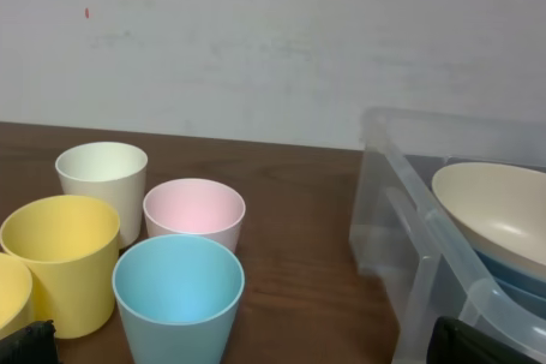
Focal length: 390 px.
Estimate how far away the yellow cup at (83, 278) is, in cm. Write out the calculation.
True span ≈ 10.2 cm
Edges: (44, 198), (105, 322)
Span in the image = √((105 − 44)² + (322 − 198)²) = 138 px
Depth = focal length × true span ÷ span in the image = 390 × 10.2 ÷ 138 = 28.8 cm
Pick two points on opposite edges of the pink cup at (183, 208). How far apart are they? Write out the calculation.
True span ≈ 7.6 cm
Edges: (144, 201), (241, 219)
Span in the image = √((241 − 144)² + (219 − 201)²) = 99 px
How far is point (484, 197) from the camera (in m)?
0.379
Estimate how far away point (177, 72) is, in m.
0.563
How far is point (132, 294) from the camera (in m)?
0.246
